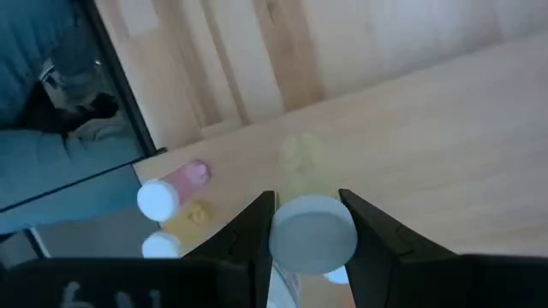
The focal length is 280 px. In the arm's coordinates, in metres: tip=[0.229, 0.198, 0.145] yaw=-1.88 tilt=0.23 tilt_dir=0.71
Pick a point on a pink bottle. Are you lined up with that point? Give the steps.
Pink bottle: at (164, 192)
Spot straight below the gripper: (304, 204)
Offset right in the picture ≈ -0.091 m
Offset up in the picture ≈ -0.018 m (as if seen from straight overhead; perspective puts the point's pixel above the landing spot)
Picture right, in the arm's axes = (cos(yaw), sin(yaw)) = (cos(-1.88), sin(-1.88)) = (-0.304, -0.953)
Picture up, in the arm's axes = (-sin(yaw), cos(yaw)) = (0.953, -0.304)
Move = offset right * picture right + offset up * picture up = -0.091 * (-0.304, -0.953) + (-0.018) * (0.953, -0.304) = (0.011, 0.092) m
Target = tip + move = (0.229, 0.198) + (0.011, 0.092) = (0.240, 0.290) m
Distance to move = sqrt(0.011^2 + 0.092^2) = 0.093 m
Lined up (within 0.02 m)? 0.093 >= 0.02, so no
